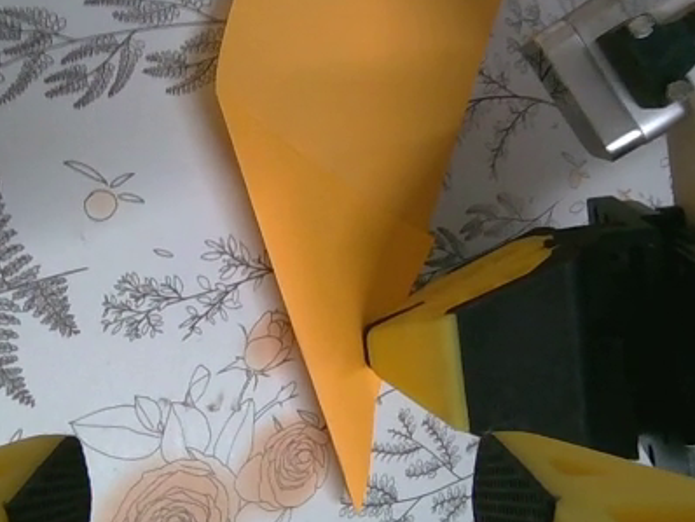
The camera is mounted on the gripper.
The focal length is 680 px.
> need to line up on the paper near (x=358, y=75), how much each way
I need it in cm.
2.6 cm right; 1.7 cm up.
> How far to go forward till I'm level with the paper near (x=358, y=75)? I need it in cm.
~14.5 cm.
